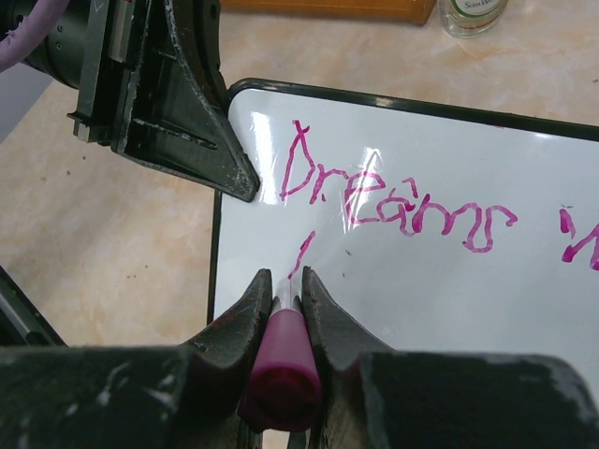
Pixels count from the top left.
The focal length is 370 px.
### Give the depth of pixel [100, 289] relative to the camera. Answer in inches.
~15.2 in

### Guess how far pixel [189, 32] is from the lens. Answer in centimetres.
~19.5 cm

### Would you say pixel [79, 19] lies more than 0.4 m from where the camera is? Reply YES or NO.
NO

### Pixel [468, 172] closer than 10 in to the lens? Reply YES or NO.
YES

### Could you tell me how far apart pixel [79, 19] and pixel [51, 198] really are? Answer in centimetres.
~35.0 cm

